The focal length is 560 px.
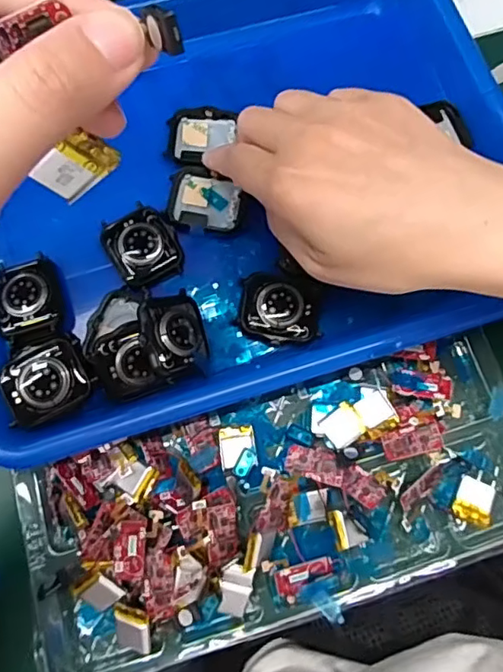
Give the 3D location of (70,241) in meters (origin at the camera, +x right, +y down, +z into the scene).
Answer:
(-0.106, -0.055, 0.315)

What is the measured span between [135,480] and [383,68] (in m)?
0.286

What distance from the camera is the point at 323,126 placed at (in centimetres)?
23.2

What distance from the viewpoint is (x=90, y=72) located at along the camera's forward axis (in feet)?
0.354

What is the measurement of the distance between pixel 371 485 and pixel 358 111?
0.184 m

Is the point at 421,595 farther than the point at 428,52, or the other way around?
the point at 421,595

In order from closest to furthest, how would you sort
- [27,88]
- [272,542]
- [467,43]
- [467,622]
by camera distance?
[27,88]
[272,542]
[467,43]
[467,622]

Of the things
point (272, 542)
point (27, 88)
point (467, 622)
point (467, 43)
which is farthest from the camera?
point (467, 622)

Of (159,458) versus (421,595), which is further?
(421,595)

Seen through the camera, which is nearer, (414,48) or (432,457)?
(432,457)

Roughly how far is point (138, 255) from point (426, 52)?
0.220 meters

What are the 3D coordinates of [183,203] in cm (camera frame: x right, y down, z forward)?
(-3.9, -7.6, 31.1)

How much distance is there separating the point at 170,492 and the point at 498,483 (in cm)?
17.4

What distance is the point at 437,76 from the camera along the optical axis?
0.336m

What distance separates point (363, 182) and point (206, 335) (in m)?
0.121

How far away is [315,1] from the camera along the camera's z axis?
0.349 metres

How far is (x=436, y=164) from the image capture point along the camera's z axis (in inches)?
8.70

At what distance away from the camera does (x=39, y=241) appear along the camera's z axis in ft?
1.019

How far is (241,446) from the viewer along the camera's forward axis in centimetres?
29.3

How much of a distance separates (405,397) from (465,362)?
1.75 inches

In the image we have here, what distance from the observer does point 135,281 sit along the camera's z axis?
29.9 cm

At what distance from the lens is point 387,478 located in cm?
30.3

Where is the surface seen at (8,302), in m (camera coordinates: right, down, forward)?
(-0.127, -0.017, 0.283)
